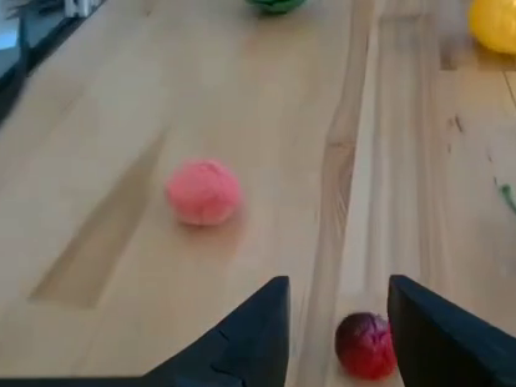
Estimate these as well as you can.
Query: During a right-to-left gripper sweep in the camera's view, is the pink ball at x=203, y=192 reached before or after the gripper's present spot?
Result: after
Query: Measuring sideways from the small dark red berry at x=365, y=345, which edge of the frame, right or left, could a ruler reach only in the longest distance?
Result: left
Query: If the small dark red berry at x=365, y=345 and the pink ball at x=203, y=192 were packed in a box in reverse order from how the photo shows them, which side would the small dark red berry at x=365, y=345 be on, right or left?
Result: left
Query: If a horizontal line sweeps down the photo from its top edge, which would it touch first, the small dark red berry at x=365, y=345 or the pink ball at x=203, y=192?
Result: the pink ball
